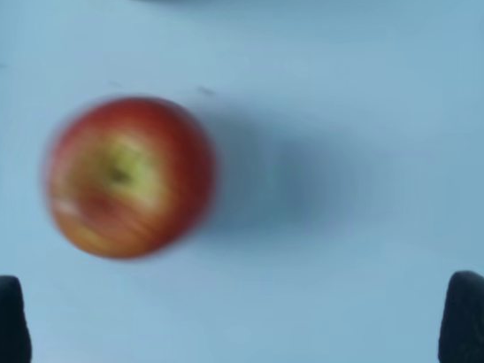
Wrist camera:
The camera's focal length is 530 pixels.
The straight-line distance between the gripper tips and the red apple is 4 inches.
